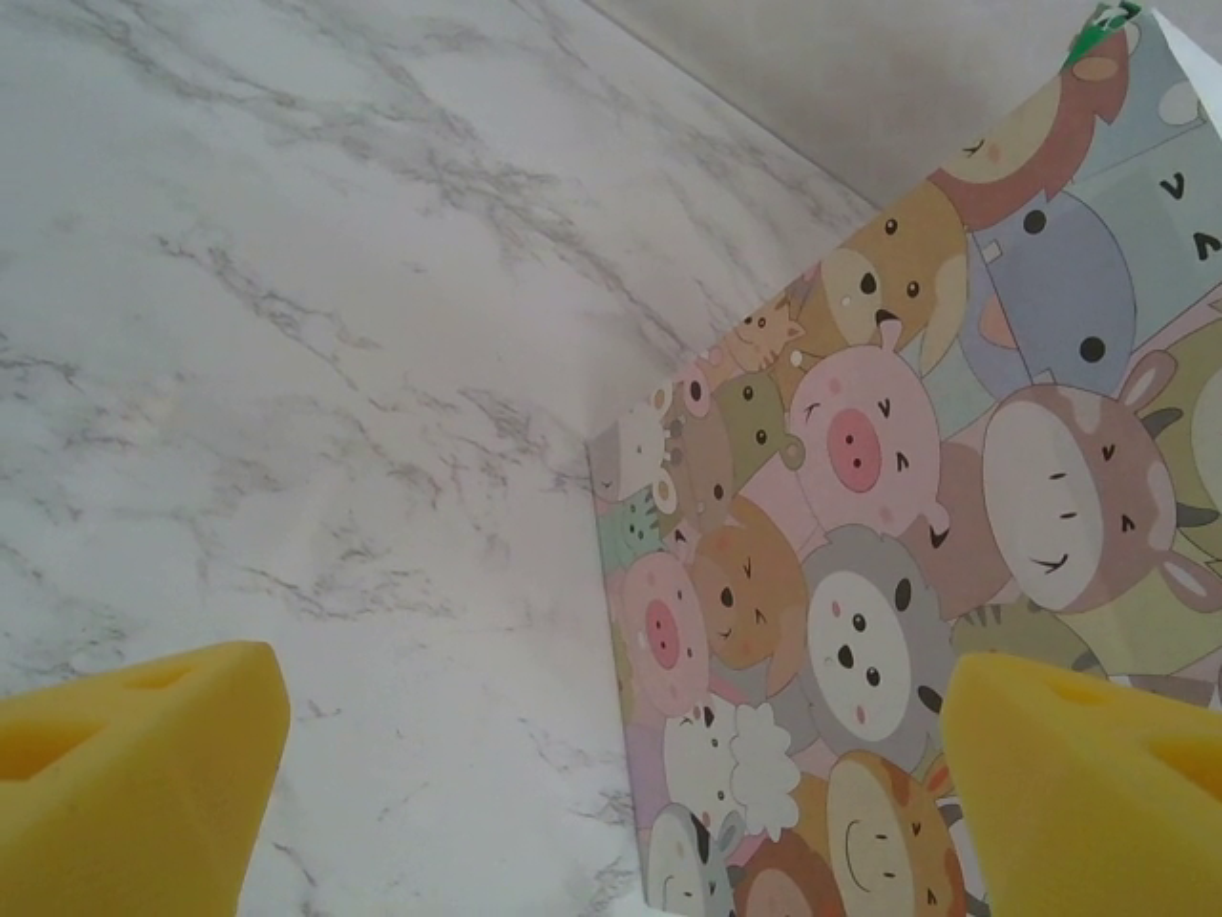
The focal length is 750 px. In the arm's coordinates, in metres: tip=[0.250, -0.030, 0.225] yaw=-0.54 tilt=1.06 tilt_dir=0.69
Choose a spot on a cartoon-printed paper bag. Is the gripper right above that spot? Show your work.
Cartoon-printed paper bag: pixel (948, 453)
Where the gripper would land: (308, 765)
Offset right in the picture ≈ 0.124 m
Offset up in the picture ≈ 0.078 m
Picture right, in the arm's axes = (cos(yaw), sin(yaw)) = (cos(-0.54), sin(-0.54)) = (0.858, -0.514)
Picture up, in the arm's axes = (-sin(yaw), cos(yaw)) = (0.514, 0.858)
Move = offset right × picture right + offset up × picture up = 0.124 × (0.858, -0.514) + 0.078 × (0.514, 0.858) = (0.146, 0.003) m
Goal = tip + move = (0.250, -0.030) + (0.146, 0.003) = (0.396, -0.027) m
Length of the move = √(0.146² + 0.003²) = 0.146 m
Lined up (within 0.02 m)? 0.146 ≥ 0.02, so no
